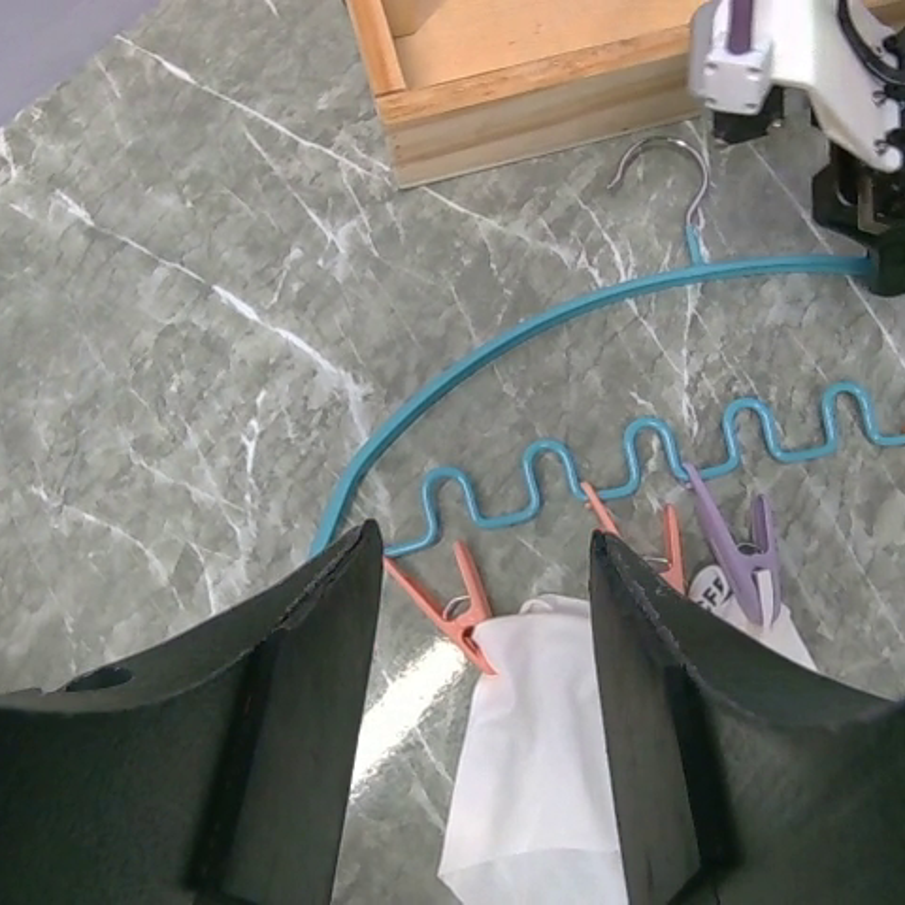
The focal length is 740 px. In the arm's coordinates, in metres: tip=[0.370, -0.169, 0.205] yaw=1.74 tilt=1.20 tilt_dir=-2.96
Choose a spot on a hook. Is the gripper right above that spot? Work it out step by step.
Hook: at (681, 146)
Where the gripper would land: (512, 627)
Error right in the image: about 0.088 m
Error up in the image: about 0.256 m
Image right, in the arm's axes = (cos(yaw), sin(yaw)) = (cos(1.74), sin(1.74)) = (-0.168, 0.986)
Image up, in the arm's axes = (-sin(yaw), cos(yaw)) = (-0.986, -0.168)
Move = error right * image right + error up * image up = 0.088 * (-0.168, 0.986) + 0.256 * (-0.986, -0.168) = (-0.267, 0.044) m
Target = tip + move = (0.370, -0.169) + (-0.267, 0.044) = (0.103, -0.125) m
Distance to move = sqrt((-0.267)^2 + 0.044^2) = 0.271 m
Lined up (within 0.02 m)? 0.271 >= 0.02, so no
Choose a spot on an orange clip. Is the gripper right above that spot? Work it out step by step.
Orange clip: at (455, 626)
Where the gripper would land: (512, 627)
Error right in the image: about -0.025 m
Error up in the image: about -0.001 m
Image right, in the arm's axes = (cos(yaw), sin(yaw)) = (cos(1.74), sin(1.74)) = (-0.168, 0.986)
Image up, in the arm's axes = (-sin(yaw), cos(yaw)) = (-0.986, -0.168)
Move = error right * image right + error up * image up = -0.025 * (-0.168, 0.986) + (-0.001) * (-0.986, -0.168) = (0.005, -0.024) m
Target = tip + move = (0.370, -0.169) + (0.005, -0.024) = (0.375, -0.193) m
Distance to move = sqrt(0.005^2 + (-0.024)^2) = 0.025 m
Lined up (within 0.02 m)? 0.025 >= 0.02, so no
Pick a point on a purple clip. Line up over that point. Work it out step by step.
Purple clip: at (749, 564)
Where the gripper would land: (512, 627)
Error right in the image: about 0.103 m
Error up in the image: about 0.027 m
Image right, in the arm's axes = (cos(yaw), sin(yaw)) = (cos(1.74), sin(1.74)) = (-0.168, 0.986)
Image up, in the arm's axes = (-sin(yaw), cos(yaw)) = (-0.986, -0.168)
Move = error right * image right + error up * image up = 0.103 * (-0.168, 0.986) + 0.027 * (-0.986, -0.168) = (-0.044, 0.097) m
Target = tip + move = (0.370, -0.169) + (-0.044, 0.097) = (0.326, -0.072) m
Distance to move = sqrt((-0.044)^2 + 0.097^2) = 0.107 m
Lined up before the move (within 0.02 m)? 0.107 >= 0.02, so no
